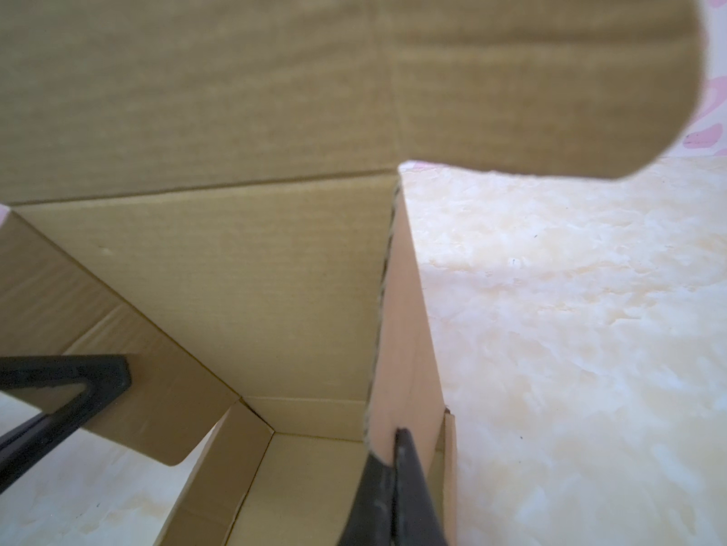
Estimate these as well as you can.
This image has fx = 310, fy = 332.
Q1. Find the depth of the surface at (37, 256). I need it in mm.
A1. 124 mm

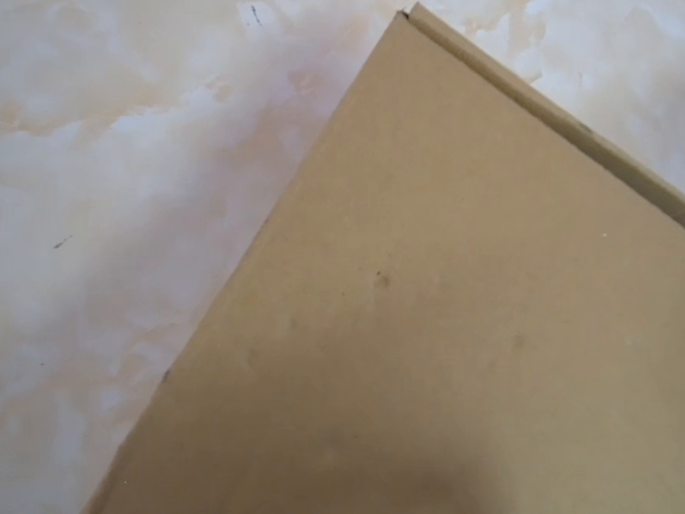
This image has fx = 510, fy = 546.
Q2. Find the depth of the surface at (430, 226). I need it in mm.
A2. 125 mm

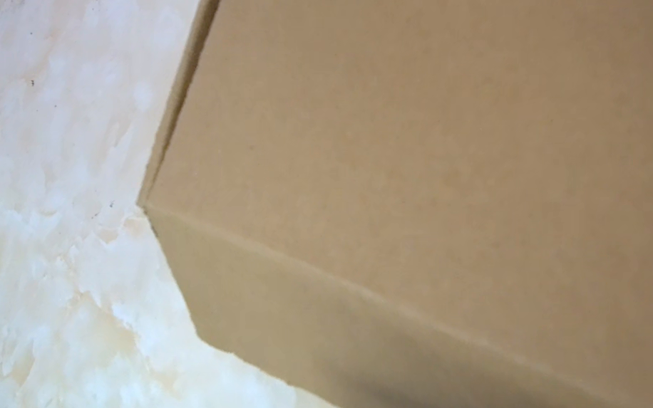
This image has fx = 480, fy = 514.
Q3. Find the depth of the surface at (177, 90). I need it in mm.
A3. 123 mm

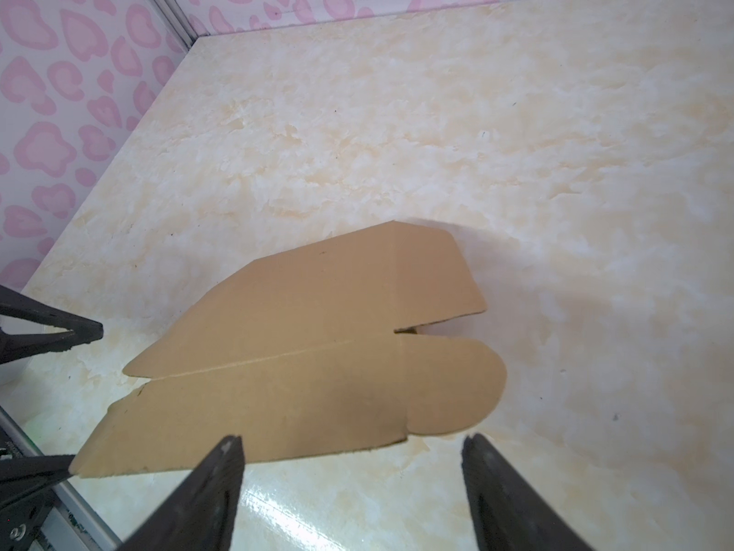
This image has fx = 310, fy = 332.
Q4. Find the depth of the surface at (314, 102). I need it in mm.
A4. 452 mm

